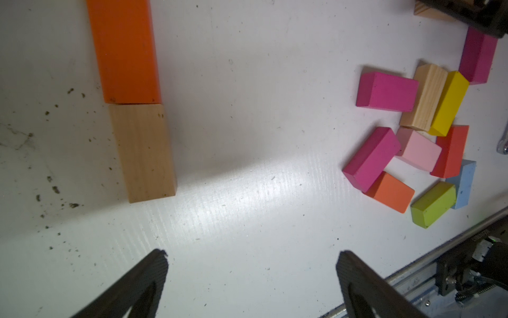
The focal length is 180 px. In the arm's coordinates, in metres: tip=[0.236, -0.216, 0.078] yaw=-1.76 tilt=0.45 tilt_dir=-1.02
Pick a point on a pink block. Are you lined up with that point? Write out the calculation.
Pink block: pixel (371, 159)
Where the gripper would land: (228, 207)
Offset right in the image ≈ 0.138 m
Offset up in the image ≈ 0.035 m
Image right, in the arm's axes = (cos(yaw), sin(yaw)) = (cos(-1.76), sin(-1.76)) = (-0.188, -0.982)
Image up, in the arm's axes = (-sin(yaw), cos(yaw)) = (0.982, -0.188)
Move = offset right * image right + offset up * image up = 0.138 * (-0.188, -0.982) + 0.035 * (0.982, -0.188) = (0.008, -0.142) m
New position = tip + move = (0.236, -0.216) + (0.008, -0.142) = (0.244, -0.358) m
Length of the move = sqrt(0.008^2 + (-0.142)^2) = 0.142 m
Lined up (within 0.02 m)? 0.142 >= 0.02, so no
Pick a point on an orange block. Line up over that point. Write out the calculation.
Orange block: pixel (389, 190)
Where the gripper would land: (228, 207)
Offset right in the image ≈ 0.171 m
Offset up in the image ≈ 0.001 m
Image right, in the arm's axes = (cos(yaw), sin(yaw)) = (cos(-1.76), sin(-1.76)) = (-0.188, -0.982)
Image up, in the arm's axes = (-sin(yaw), cos(yaw)) = (0.982, -0.188)
Move = offset right * image right + offset up * image up = 0.171 * (-0.188, -0.982) + 0.001 * (0.982, -0.188) = (-0.031, -0.168) m
New position = tip + move = (0.236, -0.216) + (-0.031, -0.168) = (0.205, -0.384) m
Length of the move = sqrt((-0.031)^2 + (-0.168)^2) = 0.171 m
Lined up before moving (within 0.02 m)? 0.171 >= 0.02, so no
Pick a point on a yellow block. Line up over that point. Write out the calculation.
Yellow block: pixel (457, 84)
Where the gripper would land: (228, 207)
Offset right in the image ≈ 0.248 m
Offset up in the image ≈ 0.105 m
Image right, in the arm's axes = (cos(yaw), sin(yaw)) = (cos(-1.76), sin(-1.76)) = (-0.188, -0.982)
Image up, in the arm's axes = (-sin(yaw), cos(yaw)) = (0.982, -0.188)
Move = offset right * image right + offset up * image up = 0.248 * (-0.188, -0.982) + 0.105 * (0.982, -0.188) = (0.056, -0.263) m
New position = tip + move = (0.236, -0.216) + (0.056, -0.263) = (0.292, -0.479) m
Length of the move = sqrt(0.056^2 + (-0.263)^2) = 0.269 m
Lined up before moving (within 0.02 m)? 0.269 >= 0.02, so no
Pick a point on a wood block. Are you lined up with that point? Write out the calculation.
Wood block: pixel (140, 127)
Where the gripper would land: (228, 207)
Offset right in the image ≈ -0.057 m
Offset up in the image ≈ 0.065 m
Image right, in the arm's axes = (cos(yaw), sin(yaw)) = (cos(-1.76), sin(-1.76)) = (-0.188, -0.982)
Image up, in the arm's axes = (-sin(yaw), cos(yaw)) = (0.982, -0.188)
Move = offset right * image right + offset up * image up = -0.057 * (-0.188, -0.982) + 0.065 * (0.982, -0.188) = (0.075, 0.044) m
New position = tip + move = (0.236, -0.216) + (0.075, 0.044) = (0.311, -0.172) m
Length of the move = sqrt(0.075^2 + 0.044^2) = 0.087 m
Lined up (within 0.02 m)? 0.087 >= 0.02, so no
